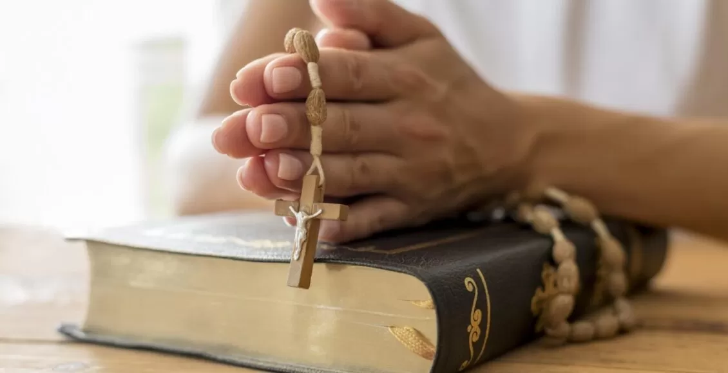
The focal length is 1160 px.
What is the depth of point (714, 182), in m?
0.685
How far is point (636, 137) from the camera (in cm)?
68.6
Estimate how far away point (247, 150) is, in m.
0.477
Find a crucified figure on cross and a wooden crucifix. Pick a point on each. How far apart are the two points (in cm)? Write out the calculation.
Crucified figure on cross: at (301, 228), depth ≈ 45.9 cm
Wooden crucifix: at (307, 227), depth ≈ 46.1 cm
Offset in the image plane ≈ 0.3 cm
Depth offset = 46.1 − 45.9 = 0.2 cm
Distance = √(offset in the image plane² + depth offset²) = √(0.3² + 0.2²) = 0.4 cm
